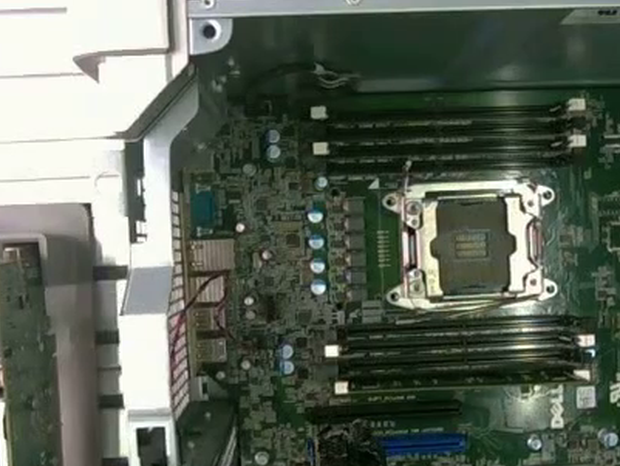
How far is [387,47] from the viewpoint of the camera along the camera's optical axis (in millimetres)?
271

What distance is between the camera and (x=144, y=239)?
0.740 ft

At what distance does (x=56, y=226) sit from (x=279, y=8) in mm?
224

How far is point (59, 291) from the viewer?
0.37 m

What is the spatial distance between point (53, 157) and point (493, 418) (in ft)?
1.02

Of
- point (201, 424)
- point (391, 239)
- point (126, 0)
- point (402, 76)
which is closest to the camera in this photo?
point (126, 0)

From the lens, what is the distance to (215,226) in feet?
1.16

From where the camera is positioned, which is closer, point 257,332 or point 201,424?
point 201,424

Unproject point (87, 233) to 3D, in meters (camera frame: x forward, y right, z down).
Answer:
(0.372, -0.135, 0.000)

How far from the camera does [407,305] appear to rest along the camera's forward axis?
1.171ft

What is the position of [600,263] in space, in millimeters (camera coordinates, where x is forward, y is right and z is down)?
(361, 175, 19)

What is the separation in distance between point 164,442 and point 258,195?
7.08 inches

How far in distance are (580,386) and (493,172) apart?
139mm

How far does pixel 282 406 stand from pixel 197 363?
6.0 centimetres

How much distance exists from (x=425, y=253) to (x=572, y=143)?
0.10 metres

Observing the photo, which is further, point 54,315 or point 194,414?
point 54,315

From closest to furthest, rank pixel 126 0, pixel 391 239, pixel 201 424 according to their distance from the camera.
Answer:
pixel 126 0 → pixel 201 424 → pixel 391 239

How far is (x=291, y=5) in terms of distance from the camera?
214mm

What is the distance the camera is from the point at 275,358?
1.168 ft

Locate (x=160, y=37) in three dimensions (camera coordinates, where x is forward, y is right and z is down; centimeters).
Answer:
(21.0, -5.1, -6.5)

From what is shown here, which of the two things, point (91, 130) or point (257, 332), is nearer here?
point (257, 332)

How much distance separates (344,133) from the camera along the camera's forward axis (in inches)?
13.98

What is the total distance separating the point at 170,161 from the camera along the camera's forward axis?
8.94 inches
